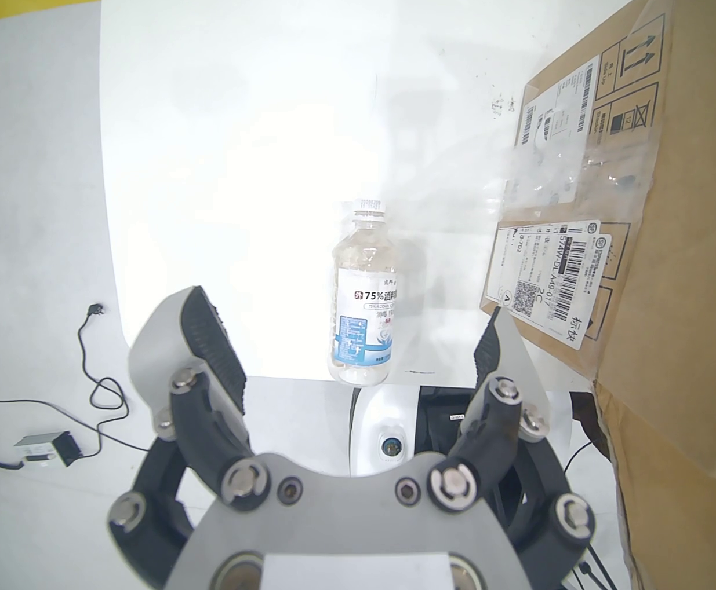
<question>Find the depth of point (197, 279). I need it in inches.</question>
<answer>That's 12.0 inches.</answer>
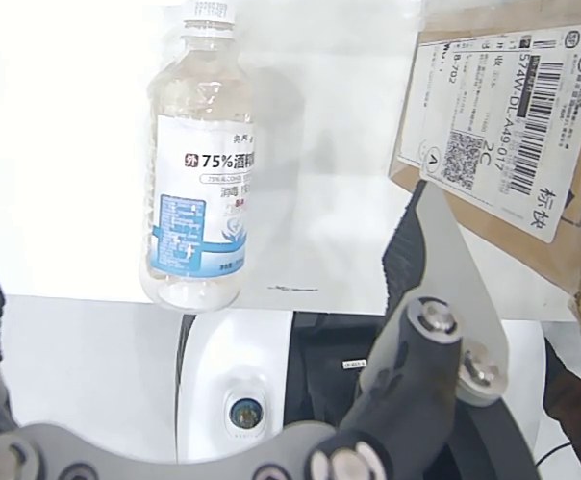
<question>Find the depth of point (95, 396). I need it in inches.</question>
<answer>That's 41.1 inches.</answer>
